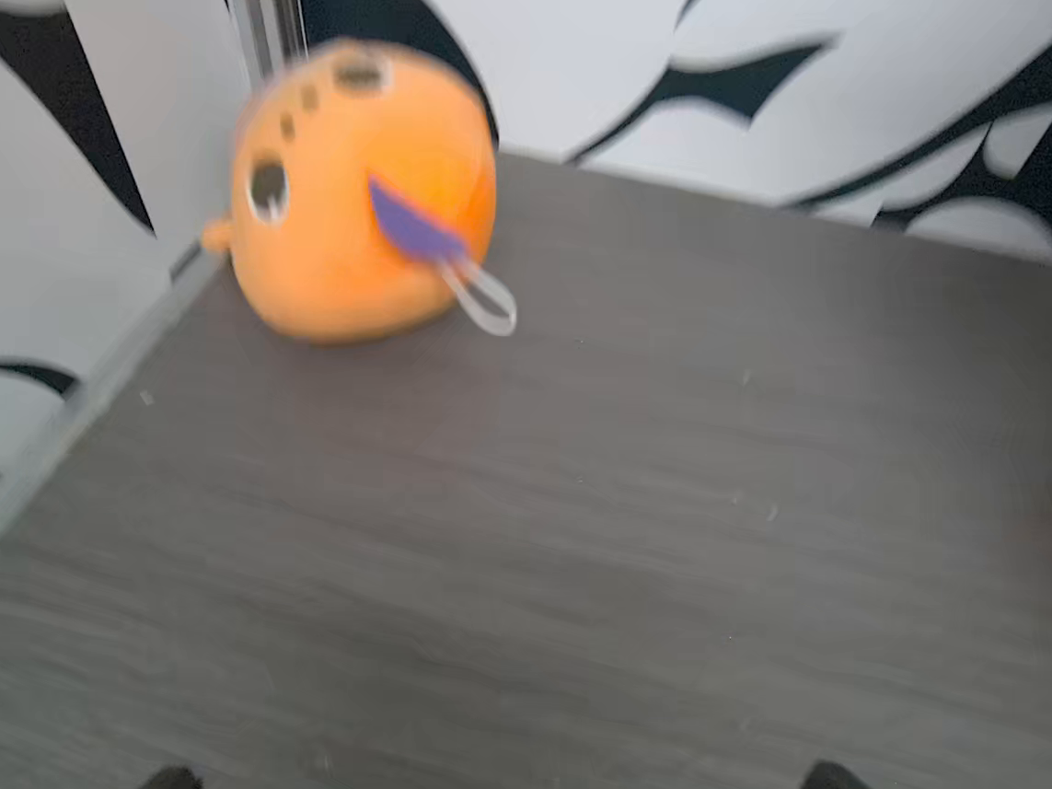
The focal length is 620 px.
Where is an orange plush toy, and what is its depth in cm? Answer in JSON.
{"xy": [364, 159], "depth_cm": 21.8}
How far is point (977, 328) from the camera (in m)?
0.319
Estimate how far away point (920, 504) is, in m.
0.248
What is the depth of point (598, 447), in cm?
25.7
